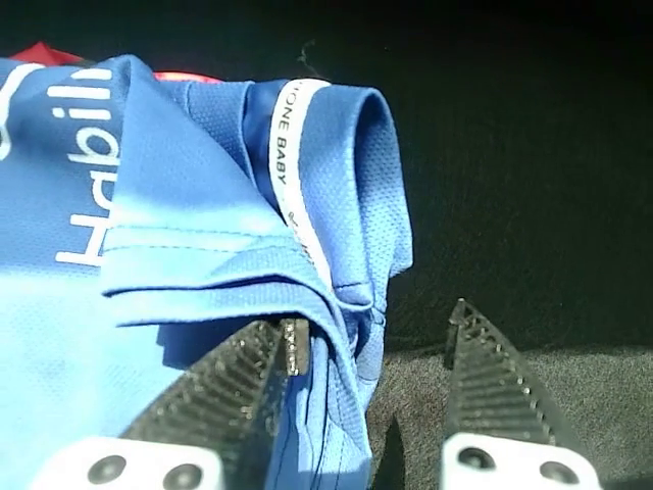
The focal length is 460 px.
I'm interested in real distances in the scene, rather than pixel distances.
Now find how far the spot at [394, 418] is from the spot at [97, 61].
25.7 cm
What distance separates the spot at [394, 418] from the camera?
28.2 cm
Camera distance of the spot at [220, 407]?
9.1 cm
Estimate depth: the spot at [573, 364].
32.1 cm
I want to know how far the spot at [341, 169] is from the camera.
15.0 cm
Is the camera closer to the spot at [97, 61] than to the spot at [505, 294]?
Yep
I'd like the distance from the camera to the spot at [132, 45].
23.9 cm
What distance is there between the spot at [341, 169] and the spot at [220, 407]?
8.5 cm
